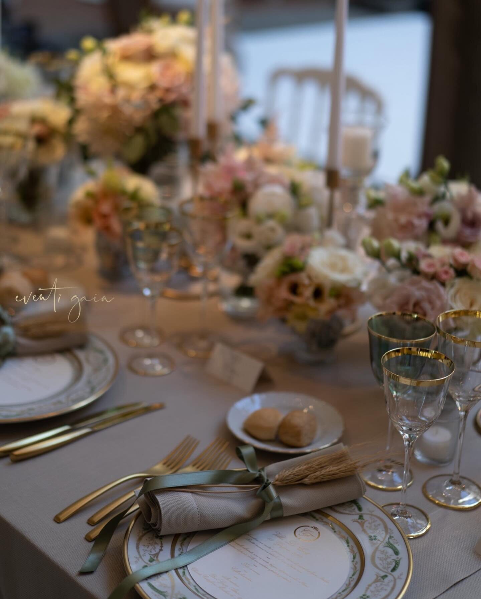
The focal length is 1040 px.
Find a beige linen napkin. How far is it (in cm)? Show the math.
Location: (241, 501)
Endpoints: (144, 515), (361, 481)
Span in the image = √((361 − 144)² + (515 − 481)²) = 220 px
Real span ≈ 21.2 cm
Distance = focal length × real span / span in the image = 1040 × 21.2 / 220 = 100.2 cm
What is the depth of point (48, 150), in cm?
177.5
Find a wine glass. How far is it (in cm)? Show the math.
Location: (413, 414)
Endpoints: (408, 536), (417, 347)
Span in the image = √((417 − 408)² + (536 − 347)²) = 189 px
Real span ≈ 18.1 cm
Distance = focal length × real span / span in the image = 1040 × 18.1 / 189 = 99.6 cm
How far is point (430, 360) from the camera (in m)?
1.011
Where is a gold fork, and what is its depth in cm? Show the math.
Location: (199, 464)
Endpoints: (85, 535), (228, 445)
Span in the image = √((228 − 85)² + (535 − 445)²) = 169 px
Real span ≈ 18.2 cm
Distance = focal length × real span / span in the image = 1040 × 18.2 / 169 = 112.0 cm
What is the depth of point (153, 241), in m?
1.265
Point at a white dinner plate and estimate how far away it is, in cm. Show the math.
Location: (285, 406)
Endpoints: (228, 414), (343, 425)
Span in the image = √((343 − 228)² + (425 − 414)²) = 116 px
Real span ≈ 13.3 cm
Distance = focal length × real span / span in the image = 1040 × 13.3 / 116 = 119.2 cm
